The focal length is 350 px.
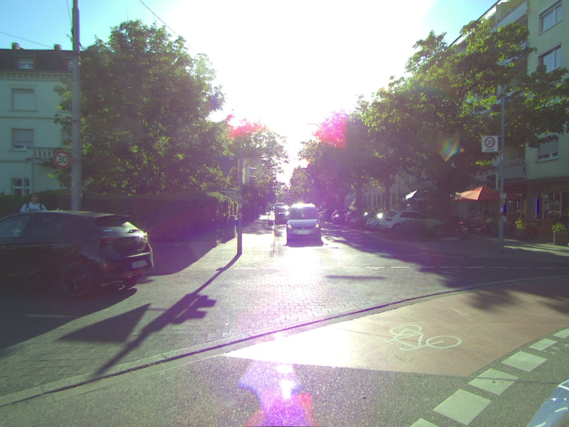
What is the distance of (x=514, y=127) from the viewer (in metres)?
15.0

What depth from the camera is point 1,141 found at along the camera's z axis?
1261 inches

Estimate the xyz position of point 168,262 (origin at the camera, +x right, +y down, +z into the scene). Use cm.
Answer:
(-331, 134, 1004)

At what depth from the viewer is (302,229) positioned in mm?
17074

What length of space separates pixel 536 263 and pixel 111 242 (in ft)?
36.2

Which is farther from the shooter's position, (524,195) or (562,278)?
(524,195)

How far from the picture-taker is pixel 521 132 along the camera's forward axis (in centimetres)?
1440

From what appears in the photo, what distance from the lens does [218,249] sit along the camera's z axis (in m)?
12.5

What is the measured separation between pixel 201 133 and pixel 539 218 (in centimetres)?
2232

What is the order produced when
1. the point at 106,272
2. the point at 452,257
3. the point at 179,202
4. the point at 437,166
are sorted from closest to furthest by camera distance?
the point at 106,272 → the point at 452,257 → the point at 179,202 → the point at 437,166

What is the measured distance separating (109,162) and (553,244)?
66.0 ft

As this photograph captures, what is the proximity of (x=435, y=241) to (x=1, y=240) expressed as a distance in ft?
54.0

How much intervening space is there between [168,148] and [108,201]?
6.58 meters

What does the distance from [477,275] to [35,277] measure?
8.85m

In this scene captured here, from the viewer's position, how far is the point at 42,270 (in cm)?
604

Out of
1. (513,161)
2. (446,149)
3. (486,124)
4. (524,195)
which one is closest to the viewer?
(486,124)

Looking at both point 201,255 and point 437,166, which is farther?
point 437,166

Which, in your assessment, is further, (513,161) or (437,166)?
(513,161)

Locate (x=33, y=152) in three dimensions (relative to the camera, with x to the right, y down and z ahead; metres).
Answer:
(-21.75, -5.09, 30.55)

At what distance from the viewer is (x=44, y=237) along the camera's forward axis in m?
6.11

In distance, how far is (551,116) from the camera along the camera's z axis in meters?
14.2

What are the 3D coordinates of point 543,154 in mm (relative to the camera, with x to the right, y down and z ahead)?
(17229, -3750, 23374)

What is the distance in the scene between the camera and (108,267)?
5.89m
